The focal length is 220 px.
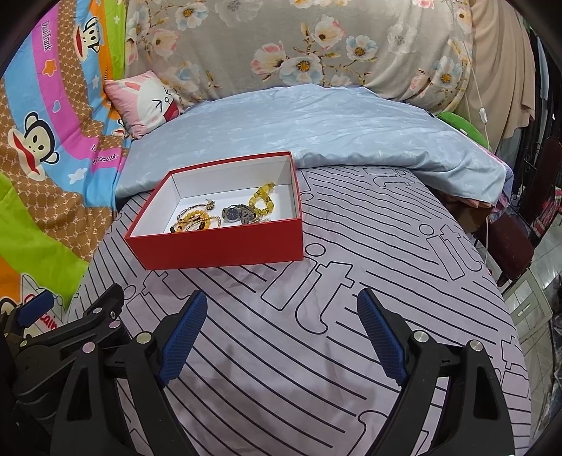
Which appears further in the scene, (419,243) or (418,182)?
(418,182)

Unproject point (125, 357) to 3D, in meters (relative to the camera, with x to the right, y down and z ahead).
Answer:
(-0.063, 0.048, 0.060)

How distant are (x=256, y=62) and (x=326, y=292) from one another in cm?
111.1

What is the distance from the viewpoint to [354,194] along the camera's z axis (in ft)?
1.150

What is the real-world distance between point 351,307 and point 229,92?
1.164 m

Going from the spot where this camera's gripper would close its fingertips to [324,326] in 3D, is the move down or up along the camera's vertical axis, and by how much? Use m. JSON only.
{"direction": "down", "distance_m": 0.055}

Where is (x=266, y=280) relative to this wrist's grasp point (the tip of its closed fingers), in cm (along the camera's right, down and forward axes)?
(-1.9, 1.4, 11.7)

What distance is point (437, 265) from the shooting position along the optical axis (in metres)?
0.229

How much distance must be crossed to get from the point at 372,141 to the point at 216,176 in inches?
14.18

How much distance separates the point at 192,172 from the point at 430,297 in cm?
41.7

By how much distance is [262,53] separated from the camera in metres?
0.782

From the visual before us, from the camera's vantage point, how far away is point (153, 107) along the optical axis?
727mm

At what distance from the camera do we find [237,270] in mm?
262

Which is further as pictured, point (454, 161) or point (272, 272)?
point (454, 161)

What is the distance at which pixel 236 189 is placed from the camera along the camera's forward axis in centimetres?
39.1

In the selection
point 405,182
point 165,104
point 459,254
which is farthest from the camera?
point 165,104

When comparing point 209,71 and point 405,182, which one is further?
point 209,71

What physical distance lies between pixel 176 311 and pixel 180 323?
170 mm

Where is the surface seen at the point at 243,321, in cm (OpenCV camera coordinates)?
(-4.0, 9.0, 21.5)

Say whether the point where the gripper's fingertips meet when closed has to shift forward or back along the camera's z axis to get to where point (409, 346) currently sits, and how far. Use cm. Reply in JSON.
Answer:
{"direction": "back", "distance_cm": 6.3}

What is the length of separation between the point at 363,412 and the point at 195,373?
164 millimetres

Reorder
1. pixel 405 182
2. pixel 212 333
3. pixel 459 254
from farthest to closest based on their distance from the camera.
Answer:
pixel 405 182 > pixel 459 254 > pixel 212 333

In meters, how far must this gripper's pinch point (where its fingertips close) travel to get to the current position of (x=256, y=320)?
0.103

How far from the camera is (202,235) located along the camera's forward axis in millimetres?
226

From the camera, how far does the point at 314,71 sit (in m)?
0.876

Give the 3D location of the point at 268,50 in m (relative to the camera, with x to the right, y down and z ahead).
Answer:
(-0.068, -0.902, 0.771)

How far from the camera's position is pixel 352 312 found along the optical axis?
8.23 inches
